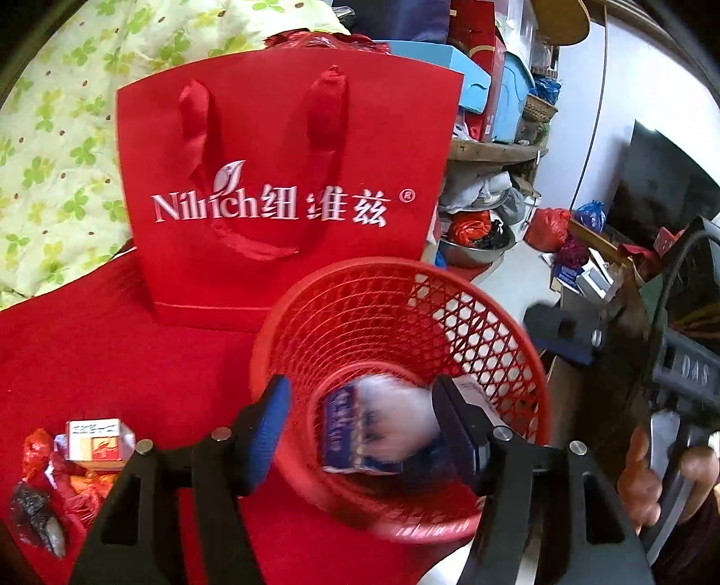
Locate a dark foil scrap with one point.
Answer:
(38, 524)

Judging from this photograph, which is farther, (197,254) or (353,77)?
(197,254)

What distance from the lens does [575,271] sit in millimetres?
1604

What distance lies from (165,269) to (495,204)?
116.3cm

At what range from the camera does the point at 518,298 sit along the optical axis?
1250 mm

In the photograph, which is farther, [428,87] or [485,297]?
[485,297]

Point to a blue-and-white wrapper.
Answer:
(360, 431)

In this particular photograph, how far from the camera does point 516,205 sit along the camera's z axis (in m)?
1.16

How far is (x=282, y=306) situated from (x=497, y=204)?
44.54 inches

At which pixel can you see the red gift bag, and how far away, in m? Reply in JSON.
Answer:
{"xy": [288, 189], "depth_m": 0.220}

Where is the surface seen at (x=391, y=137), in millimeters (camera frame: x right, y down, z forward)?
(26, -138, 192)

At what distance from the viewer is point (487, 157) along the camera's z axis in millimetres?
531

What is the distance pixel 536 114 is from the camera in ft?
3.09

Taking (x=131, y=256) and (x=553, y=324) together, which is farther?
(x=131, y=256)

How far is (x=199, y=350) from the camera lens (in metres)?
0.31

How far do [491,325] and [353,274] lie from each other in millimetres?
141

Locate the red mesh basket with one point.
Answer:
(360, 315)

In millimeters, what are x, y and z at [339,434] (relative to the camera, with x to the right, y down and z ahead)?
(-17, 113, 226)

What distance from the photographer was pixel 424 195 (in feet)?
0.75

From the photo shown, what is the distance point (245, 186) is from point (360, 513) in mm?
258

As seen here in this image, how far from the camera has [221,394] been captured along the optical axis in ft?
0.89

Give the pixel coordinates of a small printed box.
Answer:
(100, 438)
